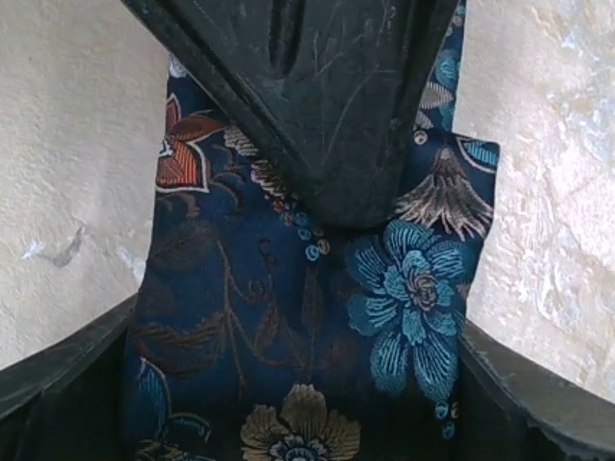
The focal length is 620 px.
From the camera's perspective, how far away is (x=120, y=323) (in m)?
0.12

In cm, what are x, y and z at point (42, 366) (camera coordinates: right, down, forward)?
(-4.1, 2.1, 9.8)

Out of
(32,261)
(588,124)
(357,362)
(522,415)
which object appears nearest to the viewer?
(522,415)

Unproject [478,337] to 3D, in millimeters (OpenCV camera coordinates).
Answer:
(31, 19, 112)

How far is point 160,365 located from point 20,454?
0.03 m

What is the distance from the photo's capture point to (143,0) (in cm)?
8.2

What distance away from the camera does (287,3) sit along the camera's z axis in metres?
0.09

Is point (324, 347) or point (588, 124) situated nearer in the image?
point (324, 347)

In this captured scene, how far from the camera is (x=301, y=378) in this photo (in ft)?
0.34

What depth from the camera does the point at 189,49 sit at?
88 mm

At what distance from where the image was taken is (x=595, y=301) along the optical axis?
17.2cm

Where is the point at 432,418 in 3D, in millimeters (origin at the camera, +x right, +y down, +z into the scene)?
(21, 31, 104)

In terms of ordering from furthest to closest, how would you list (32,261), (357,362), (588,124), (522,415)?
1. (588,124)
2. (32,261)
3. (357,362)
4. (522,415)

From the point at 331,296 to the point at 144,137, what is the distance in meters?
0.08

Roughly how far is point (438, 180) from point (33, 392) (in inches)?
2.88

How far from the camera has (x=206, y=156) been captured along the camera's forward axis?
110 millimetres

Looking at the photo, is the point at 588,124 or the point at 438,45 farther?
the point at 588,124

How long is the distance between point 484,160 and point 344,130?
3.4cm

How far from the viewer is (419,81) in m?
0.09

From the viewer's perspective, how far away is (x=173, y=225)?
109mm

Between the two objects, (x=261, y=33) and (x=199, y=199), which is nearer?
(x=261, y=33)

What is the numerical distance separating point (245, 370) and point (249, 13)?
56 millimetres

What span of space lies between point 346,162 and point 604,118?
4.34 inches
